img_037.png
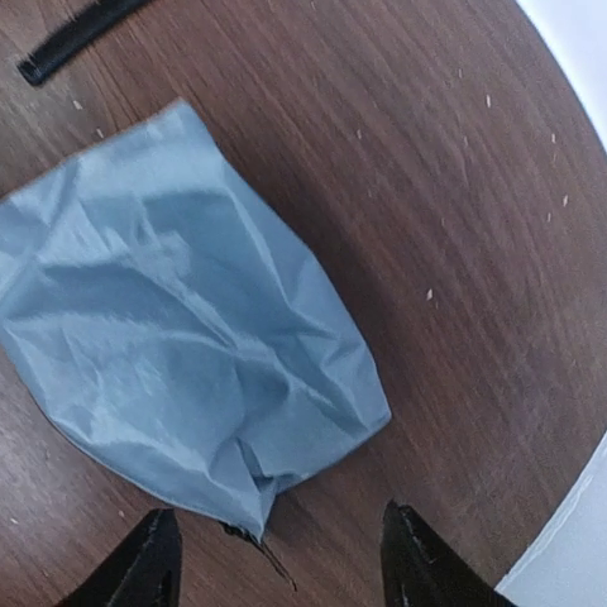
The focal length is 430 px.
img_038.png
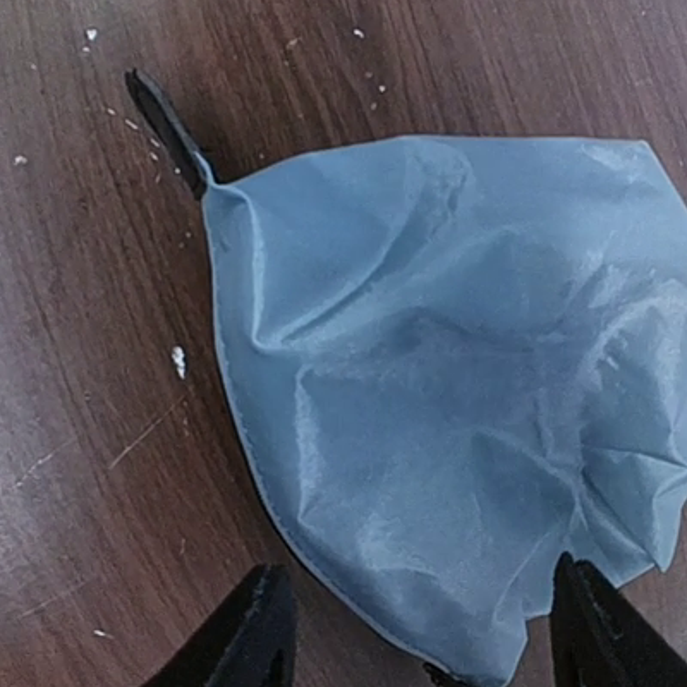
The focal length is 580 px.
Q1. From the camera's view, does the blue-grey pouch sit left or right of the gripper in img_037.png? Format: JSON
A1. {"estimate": "left"}

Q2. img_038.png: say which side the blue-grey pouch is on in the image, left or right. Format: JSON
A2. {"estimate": "right"}

